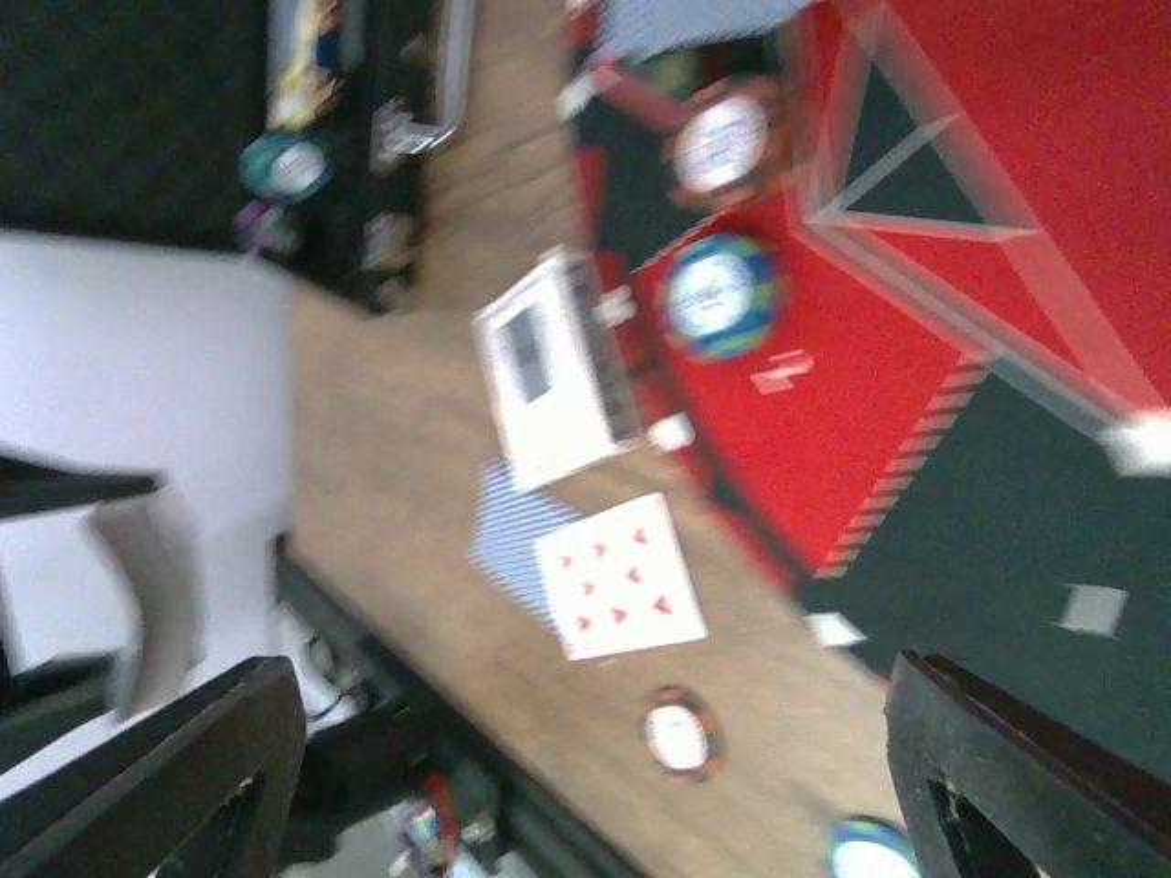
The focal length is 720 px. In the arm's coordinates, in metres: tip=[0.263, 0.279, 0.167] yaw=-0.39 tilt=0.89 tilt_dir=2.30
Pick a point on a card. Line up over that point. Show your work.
Card: at (619, 593)
Going straight down, the gripper lands at: (1002, 530)
Gap right in the picture ≈ -0.156 m
Gap up in the picture ≈ -0.055 m
Picture right, in the arm's axes = (cos(yaw), sin(yaw)) = (cos(-0.39), sin(-0.39)) = (0.925, -0.380)
Picture up, in the arm's axes = (-sin(yaw), cos(yaw)) = (0.380, 0.925)
Move = gap right × picture right + gap up × picture up = -0.156 × (0.925, -0.380) + (-0.055) × (0.380, 0.925) = (-0.165, 0.008) m
New position = tip + move = (0.263, 0.279) + (-0.165, 0.008) = (0.098, 0.287) m
Length of the move = √((-0.165)² + 0.008²) = 0.165 m
Lined up already (within 0.02 m)? 0.165 ≥ 0.02, so no
